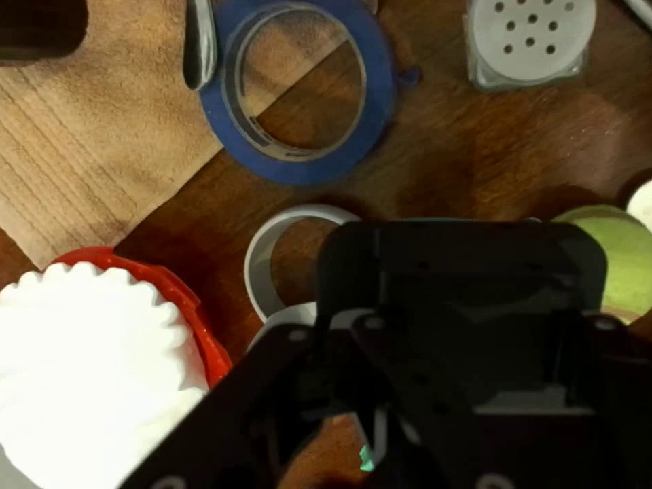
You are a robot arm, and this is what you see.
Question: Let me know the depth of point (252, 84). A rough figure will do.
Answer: ~30 cm.

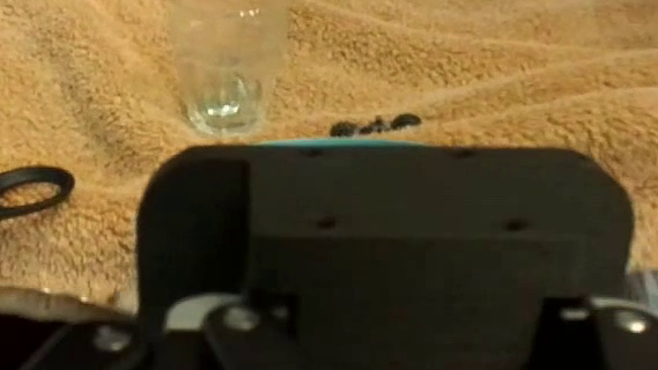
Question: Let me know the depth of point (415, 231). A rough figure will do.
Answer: ~14 cm.

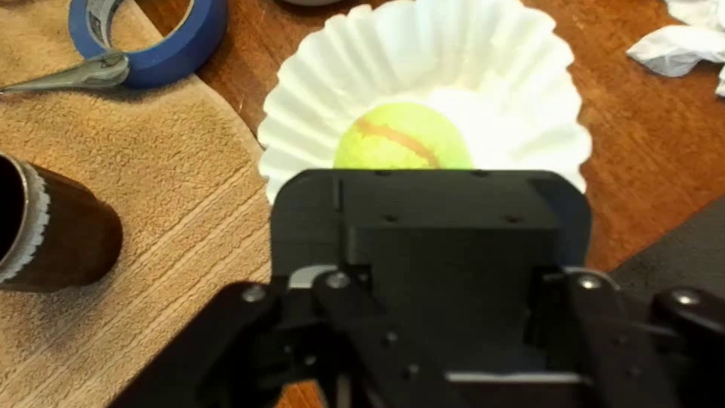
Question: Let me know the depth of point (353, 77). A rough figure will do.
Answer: ~27 cm.

